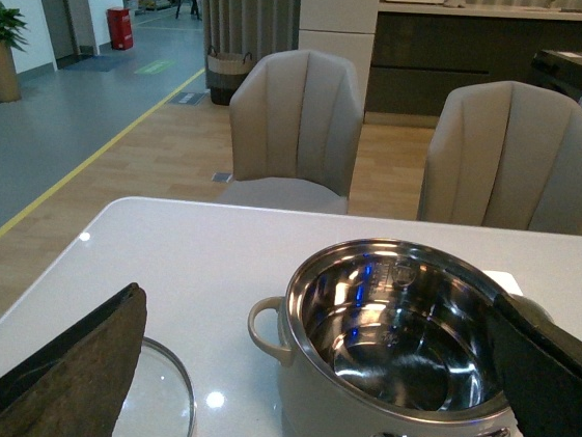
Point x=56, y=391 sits 6.5 cm from the camera.
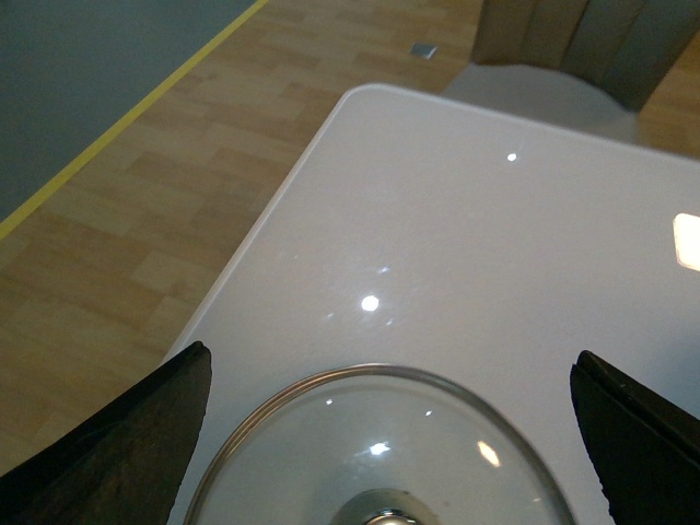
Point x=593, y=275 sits 39.9 cm from the camera.
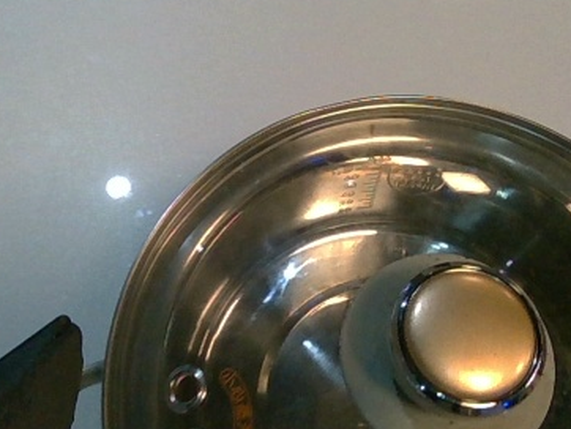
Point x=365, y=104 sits 28.4 cm from the camera.
